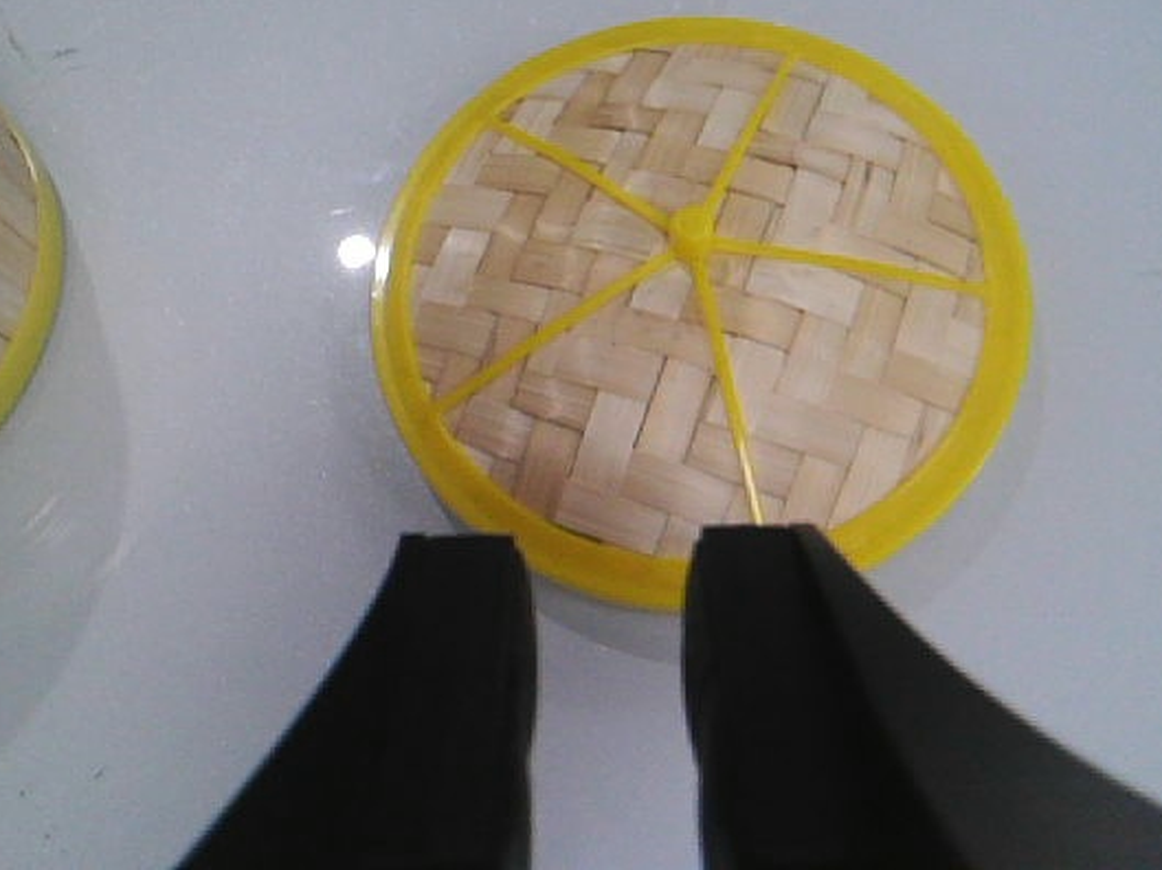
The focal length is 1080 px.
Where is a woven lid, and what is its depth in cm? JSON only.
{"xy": [701, 277], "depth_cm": 34.5}
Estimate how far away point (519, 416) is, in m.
0.342
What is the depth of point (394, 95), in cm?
43.1
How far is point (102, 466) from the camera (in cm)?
37.0
